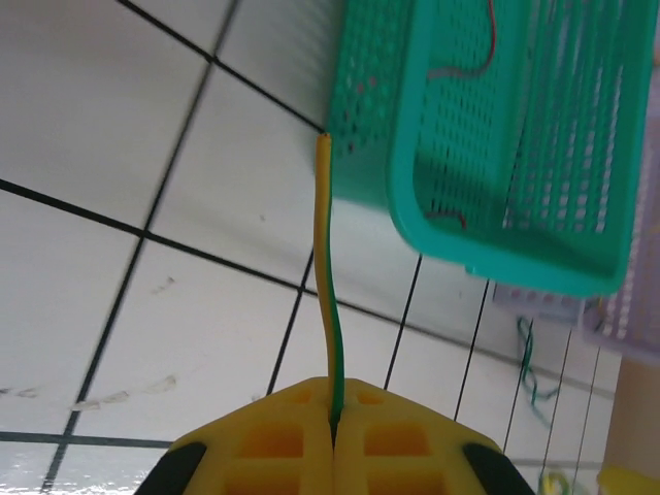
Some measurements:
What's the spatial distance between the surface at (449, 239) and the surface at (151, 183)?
14.6 cm
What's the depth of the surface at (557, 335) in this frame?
47.8 cm
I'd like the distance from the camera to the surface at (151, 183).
20.2 cm
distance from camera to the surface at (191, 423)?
21.9 cm
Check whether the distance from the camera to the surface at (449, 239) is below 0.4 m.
Yes
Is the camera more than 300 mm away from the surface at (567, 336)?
Yes
